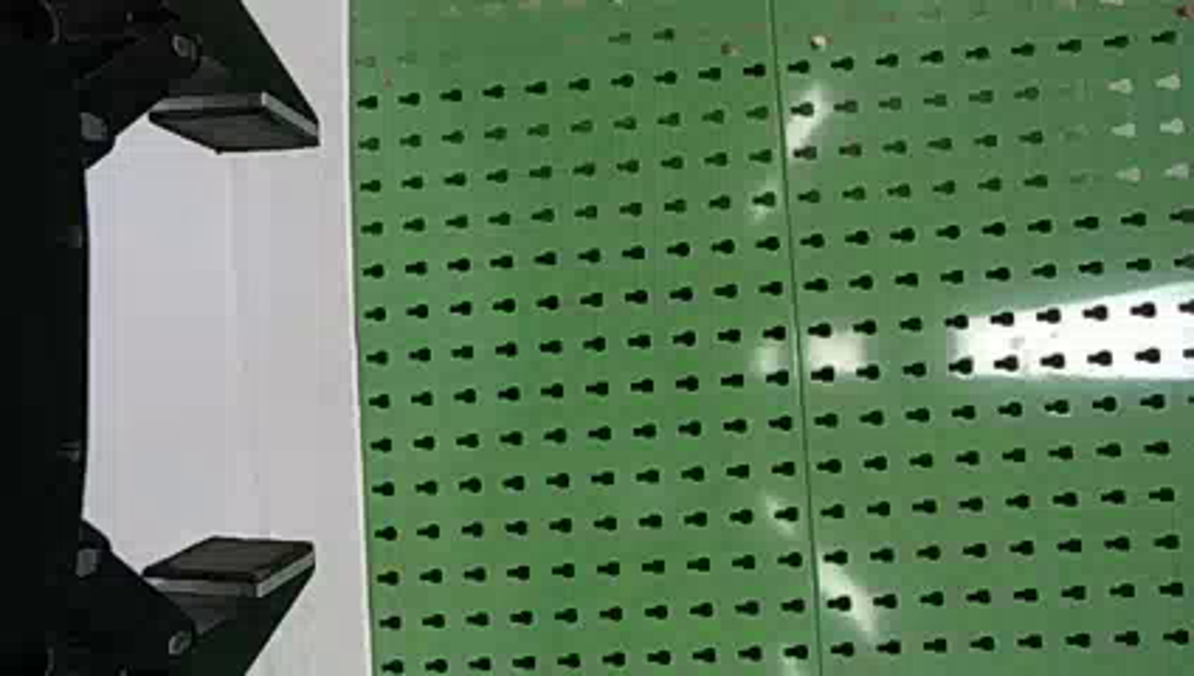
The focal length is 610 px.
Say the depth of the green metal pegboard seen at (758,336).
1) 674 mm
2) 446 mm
1)
